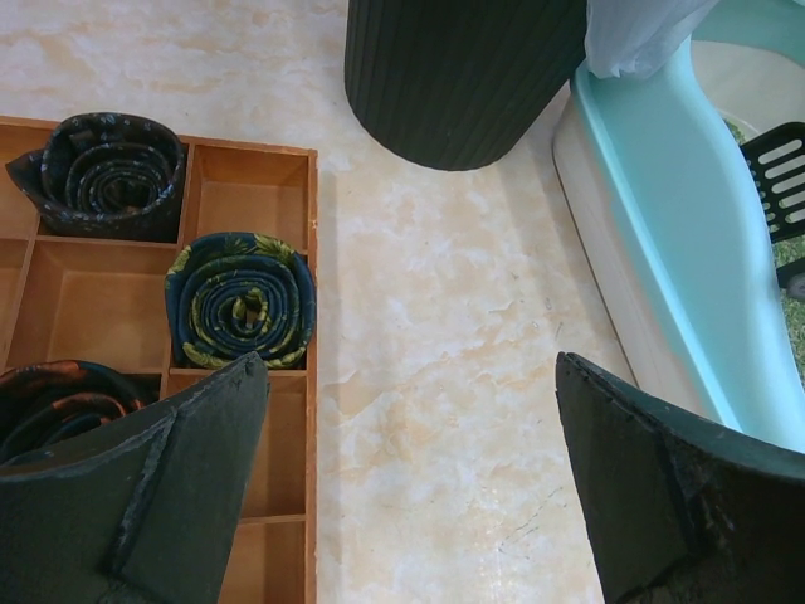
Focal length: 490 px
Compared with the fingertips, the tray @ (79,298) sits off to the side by nine inches to the left.
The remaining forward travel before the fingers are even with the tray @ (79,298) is five inches.
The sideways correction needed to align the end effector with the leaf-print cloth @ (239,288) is five inches to the left.
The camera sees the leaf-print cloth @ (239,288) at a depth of thirteen inches.
